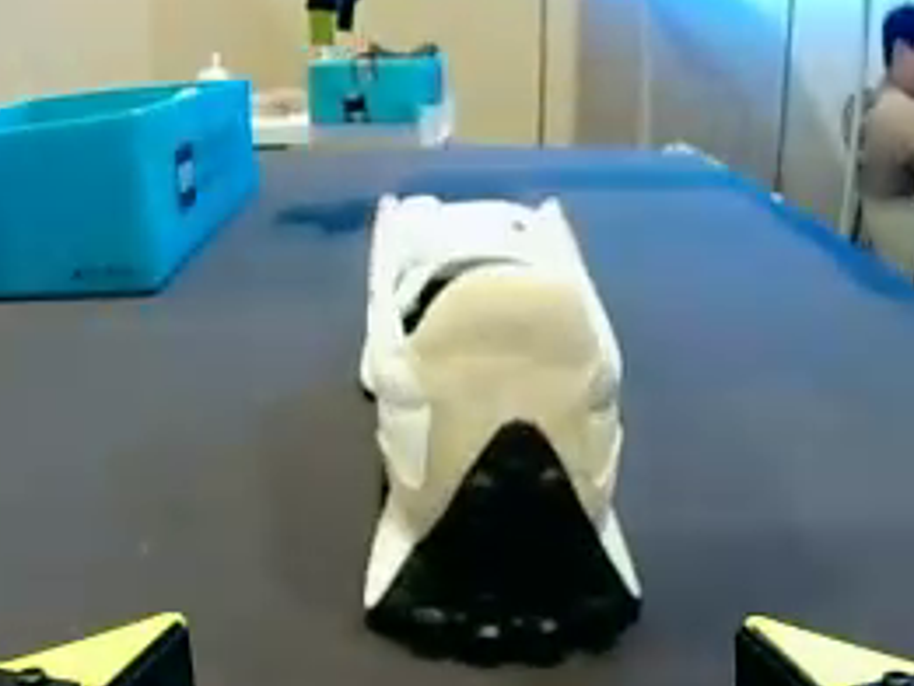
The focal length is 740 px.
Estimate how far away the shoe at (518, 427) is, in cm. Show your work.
Actual size ≈ 7.5 cm
Edges: (377, 430), (622, 426)
Size in pixels = √((622 − 377)² + (430 − 426)²) = 245 px
Depth = focal length × actual size / size in pixels = 740 × 7.5 / 245 = 22.7 cm
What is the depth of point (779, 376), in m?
0.419
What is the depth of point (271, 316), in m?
0.490
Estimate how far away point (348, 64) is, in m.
1.754
